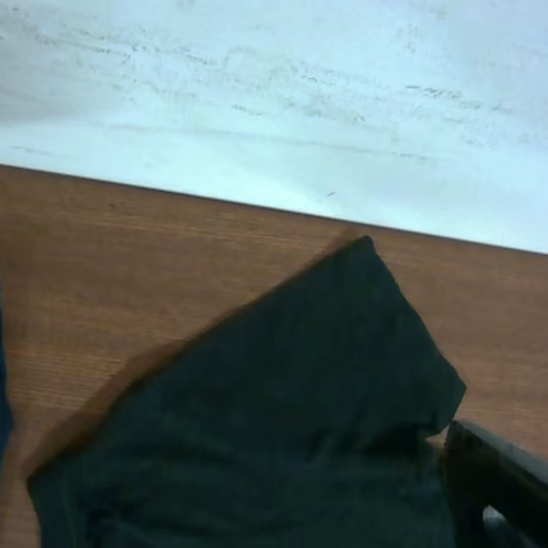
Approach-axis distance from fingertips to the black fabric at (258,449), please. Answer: approximately 6.1 in
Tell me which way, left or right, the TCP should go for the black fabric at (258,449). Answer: right
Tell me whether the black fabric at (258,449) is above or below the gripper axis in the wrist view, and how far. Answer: 6.3 in down
